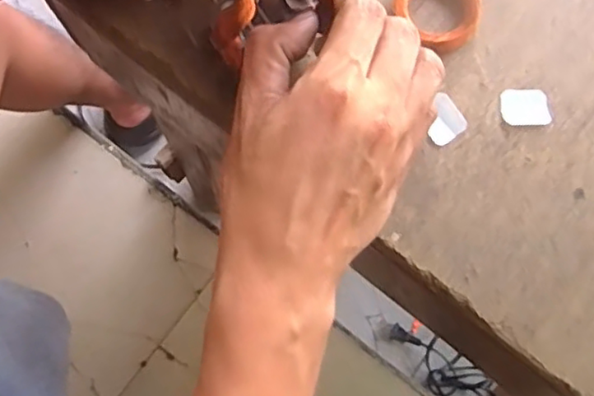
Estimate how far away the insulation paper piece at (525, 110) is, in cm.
32.5
